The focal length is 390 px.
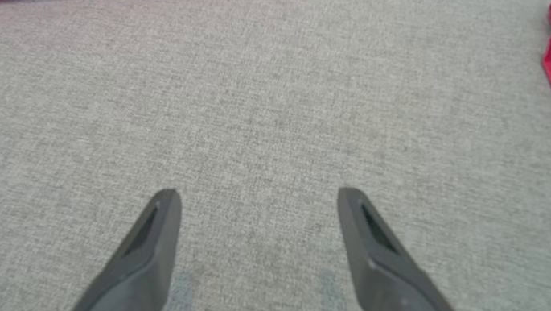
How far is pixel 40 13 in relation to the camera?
0.676 ft

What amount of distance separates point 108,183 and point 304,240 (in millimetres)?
74

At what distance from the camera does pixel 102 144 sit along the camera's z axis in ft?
0.499

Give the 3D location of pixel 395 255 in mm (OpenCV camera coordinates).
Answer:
(24, 20, 79)

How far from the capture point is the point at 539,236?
138 millimetres

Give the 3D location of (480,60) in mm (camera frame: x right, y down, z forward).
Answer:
(102, -47, 196)

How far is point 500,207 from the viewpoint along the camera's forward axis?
0.472ft

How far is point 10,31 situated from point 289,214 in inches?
6.77

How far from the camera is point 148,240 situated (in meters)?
0.082

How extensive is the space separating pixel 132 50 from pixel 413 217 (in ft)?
0.478

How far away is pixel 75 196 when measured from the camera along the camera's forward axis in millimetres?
138

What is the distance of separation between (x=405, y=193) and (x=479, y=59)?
97 mm

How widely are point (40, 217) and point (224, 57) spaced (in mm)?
103

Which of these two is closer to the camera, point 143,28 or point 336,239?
point 336,239

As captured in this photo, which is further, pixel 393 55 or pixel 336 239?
pixel 393 55

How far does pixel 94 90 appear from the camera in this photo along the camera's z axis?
170 millimetres

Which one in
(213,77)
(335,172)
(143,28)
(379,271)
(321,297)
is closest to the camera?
(379,271)

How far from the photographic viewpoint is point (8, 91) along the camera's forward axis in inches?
6.62

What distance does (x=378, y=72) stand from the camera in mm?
186

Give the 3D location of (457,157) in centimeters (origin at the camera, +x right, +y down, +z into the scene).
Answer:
(7.2, 0.1, 15.7)

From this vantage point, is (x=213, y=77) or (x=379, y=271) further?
(x=213, y=77)

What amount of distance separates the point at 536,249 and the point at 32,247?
0.172 m

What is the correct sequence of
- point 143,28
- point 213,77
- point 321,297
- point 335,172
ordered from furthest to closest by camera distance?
point 143,28, point 213,77, point 335,172, point 321,297
